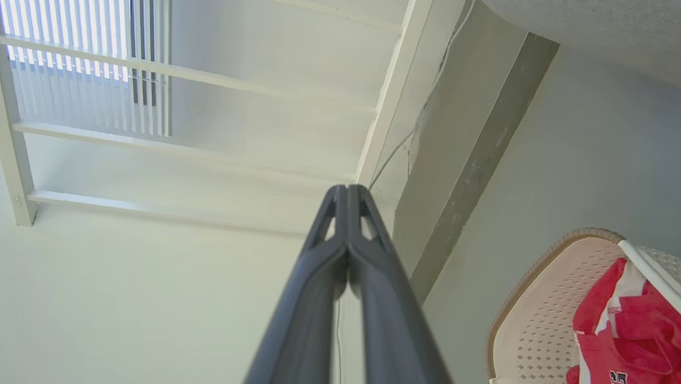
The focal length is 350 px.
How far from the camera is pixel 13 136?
0.733 meters

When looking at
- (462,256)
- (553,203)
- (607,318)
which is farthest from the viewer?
(462,256)

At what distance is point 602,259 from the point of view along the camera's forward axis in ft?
1.330

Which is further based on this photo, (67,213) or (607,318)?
(67,213)

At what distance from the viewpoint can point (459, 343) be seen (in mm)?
801

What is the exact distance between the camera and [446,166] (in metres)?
0.816

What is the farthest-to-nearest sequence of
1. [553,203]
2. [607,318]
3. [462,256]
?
1. [462,256]
2. [553,203]
3. [607,318]

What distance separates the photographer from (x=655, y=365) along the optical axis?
332 mm

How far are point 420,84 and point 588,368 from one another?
2.455 ft

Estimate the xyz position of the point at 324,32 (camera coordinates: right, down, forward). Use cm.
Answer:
(-4.4, -43.2, 91.0)

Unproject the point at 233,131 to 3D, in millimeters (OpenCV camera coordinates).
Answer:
(-318, -180, 1013)

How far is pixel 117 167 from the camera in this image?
0.939 metres

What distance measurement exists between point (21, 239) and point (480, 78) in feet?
3.858

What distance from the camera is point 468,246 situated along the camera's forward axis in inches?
31.88

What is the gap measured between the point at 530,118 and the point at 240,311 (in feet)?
2.741

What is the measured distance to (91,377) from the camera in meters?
0.814

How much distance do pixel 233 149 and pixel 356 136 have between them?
0.374 metres

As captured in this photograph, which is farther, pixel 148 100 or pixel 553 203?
pixel 148 100

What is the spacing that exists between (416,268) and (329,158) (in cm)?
41.2

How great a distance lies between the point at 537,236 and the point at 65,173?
1130mm

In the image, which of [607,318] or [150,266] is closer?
[607,318]

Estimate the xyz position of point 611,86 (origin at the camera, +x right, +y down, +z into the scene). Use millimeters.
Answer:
(404, -156, 498)

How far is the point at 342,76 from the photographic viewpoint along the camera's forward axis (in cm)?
98.3
